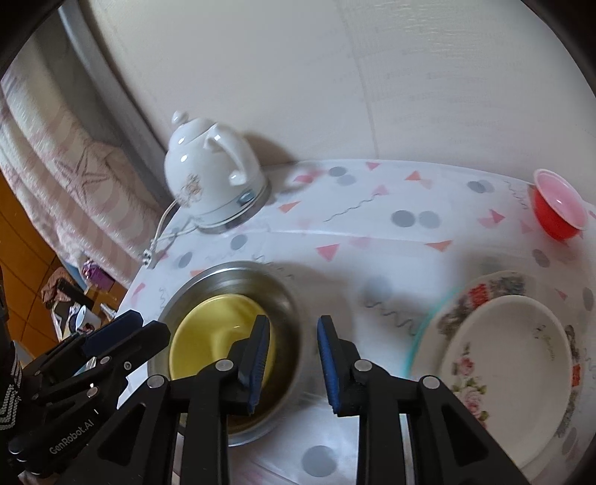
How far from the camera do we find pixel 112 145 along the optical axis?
372mm

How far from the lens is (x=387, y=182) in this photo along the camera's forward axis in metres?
0.307

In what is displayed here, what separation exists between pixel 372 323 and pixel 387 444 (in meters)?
0.166

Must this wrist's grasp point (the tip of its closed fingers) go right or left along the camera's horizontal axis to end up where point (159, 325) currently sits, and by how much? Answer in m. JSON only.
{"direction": "left", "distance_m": 0.085}

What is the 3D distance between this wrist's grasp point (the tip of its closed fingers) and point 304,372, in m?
0.046

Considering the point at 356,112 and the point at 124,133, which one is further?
the point at 124,133

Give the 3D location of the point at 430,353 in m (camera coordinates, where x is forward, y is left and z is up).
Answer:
(0.136, -0.100, -0.068)

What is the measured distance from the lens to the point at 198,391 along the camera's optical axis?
0.062m

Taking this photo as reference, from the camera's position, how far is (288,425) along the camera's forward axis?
0.166 metres

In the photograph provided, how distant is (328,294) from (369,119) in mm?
280

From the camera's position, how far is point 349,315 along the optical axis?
212 millimetres

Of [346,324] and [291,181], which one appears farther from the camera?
[291,181]

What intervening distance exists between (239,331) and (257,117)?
13.80 inches

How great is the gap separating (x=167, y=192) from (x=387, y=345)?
1.946 ft

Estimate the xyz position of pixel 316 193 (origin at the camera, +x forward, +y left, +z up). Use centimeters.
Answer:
(33.7, -3.6, 10.2)

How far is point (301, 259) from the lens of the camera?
0.887ft

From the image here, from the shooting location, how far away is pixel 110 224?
38.5 centimetres

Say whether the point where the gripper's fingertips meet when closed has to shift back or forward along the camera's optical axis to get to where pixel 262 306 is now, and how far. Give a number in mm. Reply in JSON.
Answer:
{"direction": "forward", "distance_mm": 78}

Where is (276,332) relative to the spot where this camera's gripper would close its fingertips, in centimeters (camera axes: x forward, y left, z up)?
(6.0, 1.5, -2.4)

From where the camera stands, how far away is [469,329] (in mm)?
136

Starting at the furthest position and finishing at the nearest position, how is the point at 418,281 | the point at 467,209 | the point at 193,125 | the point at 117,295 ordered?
the point at 117,295
the point at 193,125
the point at 467,209
the point at 418,281

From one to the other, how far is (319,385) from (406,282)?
13.0 centimetres

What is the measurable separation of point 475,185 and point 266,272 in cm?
32.7

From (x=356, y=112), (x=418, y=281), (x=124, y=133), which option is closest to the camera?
(x=418, y=281)

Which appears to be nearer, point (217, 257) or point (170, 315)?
point (170, 315)

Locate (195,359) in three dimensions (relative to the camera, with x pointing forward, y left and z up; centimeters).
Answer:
(21.7, 10.6, -10.7)

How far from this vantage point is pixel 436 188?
0.890ft
